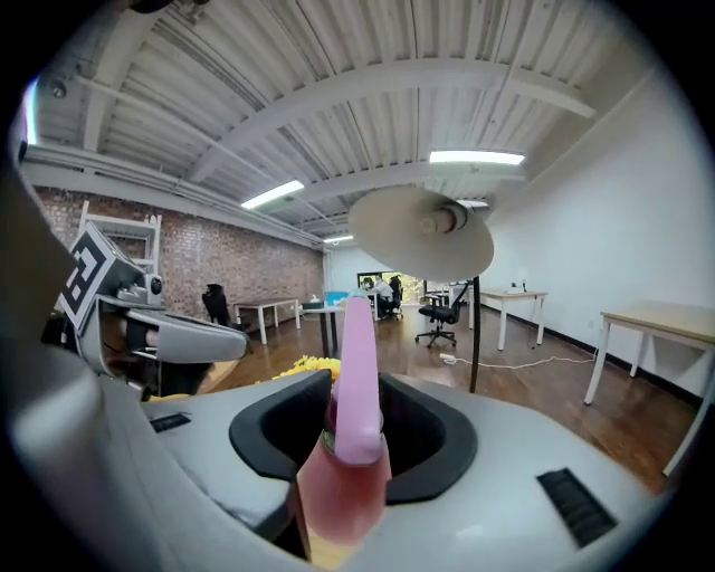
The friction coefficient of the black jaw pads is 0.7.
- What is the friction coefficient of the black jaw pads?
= It is 0.7.
- Can you tell how far the point at (355,446) is from the camera? I need it in centimetres.
= 5.8
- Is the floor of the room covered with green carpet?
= No, the floor has a brown, wood-like surface.
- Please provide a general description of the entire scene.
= A wide-angle view from a gripper shows a pink and lilac object between its black-padded jaws, with a second robotic gripper bearing a black-and-white marker at the left. Beyond them is a room with a wooden floor, a brick wall on one side and a white wall on the other, furnished with tables and office chairs. A lamp with a wide pale shade stands in front of the room, beneath a white ceiling with beams and lit fixtures.
- For point (313,390) and point (467,387), whose distance to the camera is larger?
= point (467,387)
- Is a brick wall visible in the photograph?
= Yes, it is.
